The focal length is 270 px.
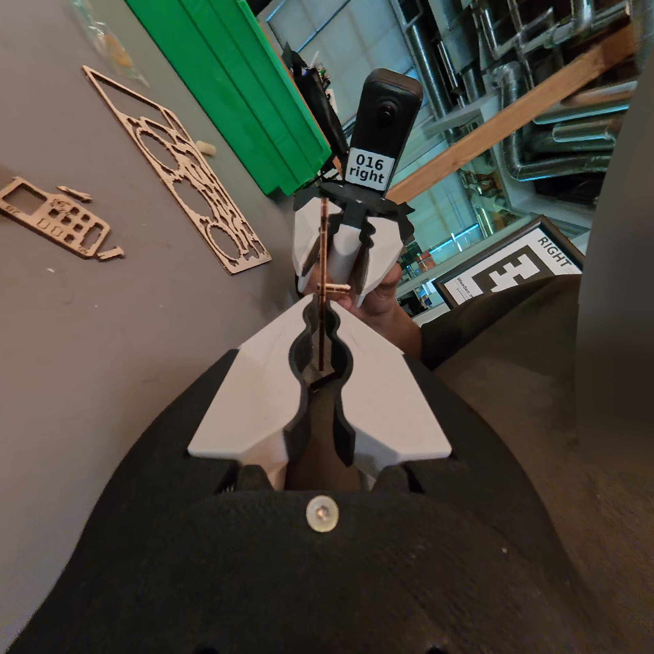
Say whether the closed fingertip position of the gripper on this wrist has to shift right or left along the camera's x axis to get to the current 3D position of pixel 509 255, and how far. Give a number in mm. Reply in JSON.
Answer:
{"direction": "right", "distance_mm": 478}

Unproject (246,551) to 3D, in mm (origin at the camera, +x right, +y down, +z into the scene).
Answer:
(-13, 37, 45)

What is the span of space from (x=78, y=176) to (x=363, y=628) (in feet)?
0.697

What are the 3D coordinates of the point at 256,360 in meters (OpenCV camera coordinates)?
(-0.024, 0.011, 0.092)

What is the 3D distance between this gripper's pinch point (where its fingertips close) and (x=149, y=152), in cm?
18.6

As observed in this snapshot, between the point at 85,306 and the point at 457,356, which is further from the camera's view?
the point at 457,356

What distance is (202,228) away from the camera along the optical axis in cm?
21.5

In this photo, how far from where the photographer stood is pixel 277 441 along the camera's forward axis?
2.67 inches

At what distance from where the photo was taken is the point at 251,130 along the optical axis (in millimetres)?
350

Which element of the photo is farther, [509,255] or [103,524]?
[509,255]

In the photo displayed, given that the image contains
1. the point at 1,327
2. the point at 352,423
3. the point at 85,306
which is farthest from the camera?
the point at 85,306

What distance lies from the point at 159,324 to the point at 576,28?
328.4 centimetres

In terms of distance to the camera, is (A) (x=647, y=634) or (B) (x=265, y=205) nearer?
(A) (x=647, y=634)

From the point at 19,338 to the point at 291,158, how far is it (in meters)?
0.354

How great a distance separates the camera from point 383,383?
8.3 centimetres

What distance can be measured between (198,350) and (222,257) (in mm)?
92

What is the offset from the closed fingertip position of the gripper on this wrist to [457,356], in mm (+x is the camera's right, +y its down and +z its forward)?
(131, 44, 123)

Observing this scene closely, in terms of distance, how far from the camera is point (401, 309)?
1.146 ft

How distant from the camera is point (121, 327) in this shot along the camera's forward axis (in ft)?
0.419

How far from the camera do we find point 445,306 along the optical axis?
291.2 cm

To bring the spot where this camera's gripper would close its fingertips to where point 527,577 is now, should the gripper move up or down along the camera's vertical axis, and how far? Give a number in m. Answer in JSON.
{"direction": "down", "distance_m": 0.054}

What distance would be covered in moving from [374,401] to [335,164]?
1.623m

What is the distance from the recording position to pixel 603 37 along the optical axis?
2.097m

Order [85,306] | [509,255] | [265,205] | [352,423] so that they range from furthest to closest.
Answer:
[509,255], [265,205], [85,306], [352,423]

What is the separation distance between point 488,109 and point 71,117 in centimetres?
446.1

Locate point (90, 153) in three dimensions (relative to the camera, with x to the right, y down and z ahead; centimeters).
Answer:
(-13.8, -10.1, 16.0)

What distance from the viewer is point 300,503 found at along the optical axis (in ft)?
0.169
